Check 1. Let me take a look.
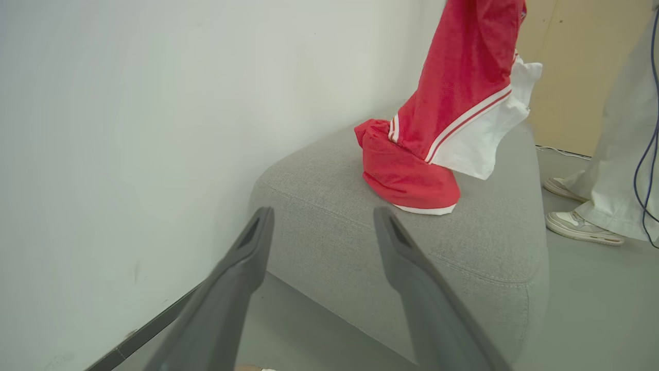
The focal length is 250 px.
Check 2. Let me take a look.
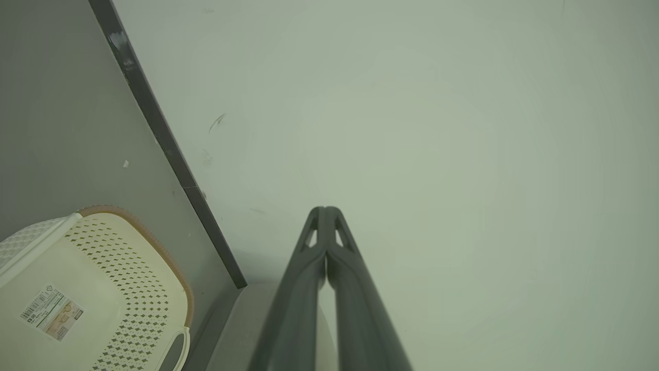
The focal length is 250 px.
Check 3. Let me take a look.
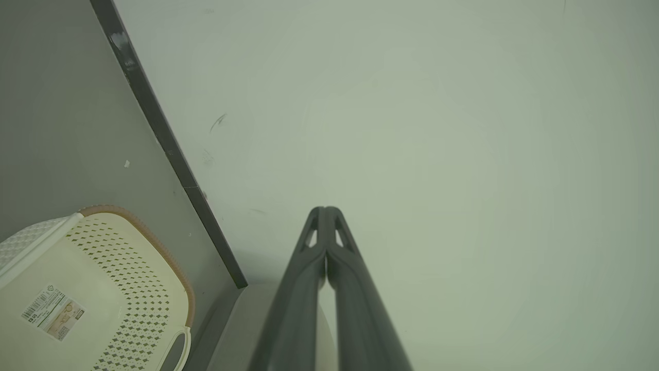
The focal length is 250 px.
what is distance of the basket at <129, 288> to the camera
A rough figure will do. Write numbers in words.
Fifty centimetres.

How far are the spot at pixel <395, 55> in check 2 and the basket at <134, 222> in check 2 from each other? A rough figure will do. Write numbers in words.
Fifty-five centimetres.

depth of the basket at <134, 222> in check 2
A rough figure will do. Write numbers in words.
Thirty-nine centimetres.

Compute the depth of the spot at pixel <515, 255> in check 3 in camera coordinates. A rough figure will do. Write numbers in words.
Sixty-nine centimetres.

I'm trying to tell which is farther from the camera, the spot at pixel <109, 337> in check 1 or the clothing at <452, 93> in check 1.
The spot at pixel <109, 337> in check 1.

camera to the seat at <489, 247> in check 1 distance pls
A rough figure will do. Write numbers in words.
Thirty-six centimetres.

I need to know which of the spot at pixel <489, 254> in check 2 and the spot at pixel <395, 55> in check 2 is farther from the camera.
The spot at pixel <489, 254> in check 2.

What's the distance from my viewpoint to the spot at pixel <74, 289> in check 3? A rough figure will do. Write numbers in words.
Forty-two centimetres.

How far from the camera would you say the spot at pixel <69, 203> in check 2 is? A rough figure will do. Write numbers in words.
Forty-three centimetres.

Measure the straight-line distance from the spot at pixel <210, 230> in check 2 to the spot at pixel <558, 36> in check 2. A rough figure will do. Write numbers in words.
Ninety-eight centimetres.

